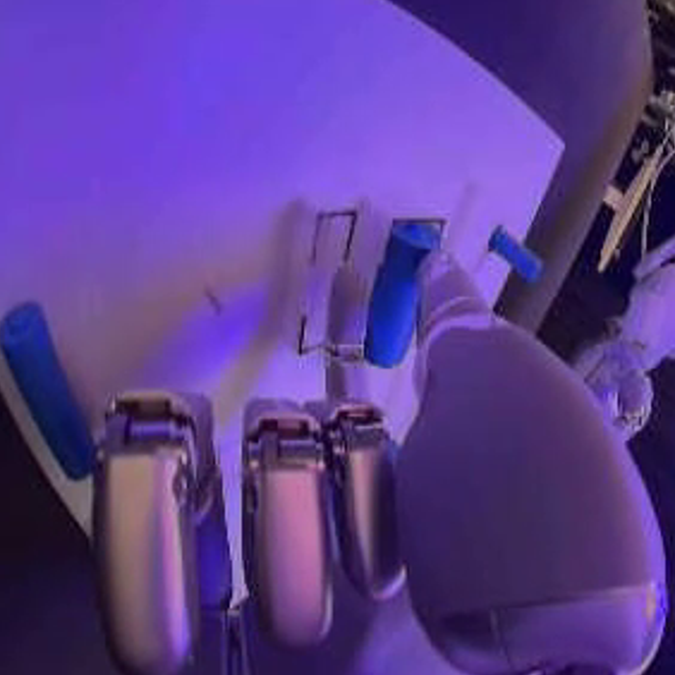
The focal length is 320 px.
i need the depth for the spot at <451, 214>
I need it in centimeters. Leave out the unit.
18.9
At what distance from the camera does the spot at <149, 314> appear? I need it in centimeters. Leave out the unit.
10.5
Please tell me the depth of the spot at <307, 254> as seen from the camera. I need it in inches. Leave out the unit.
5.5
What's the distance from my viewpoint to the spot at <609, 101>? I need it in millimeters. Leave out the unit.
275
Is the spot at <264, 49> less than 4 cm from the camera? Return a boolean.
False
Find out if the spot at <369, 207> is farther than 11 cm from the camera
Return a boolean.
True
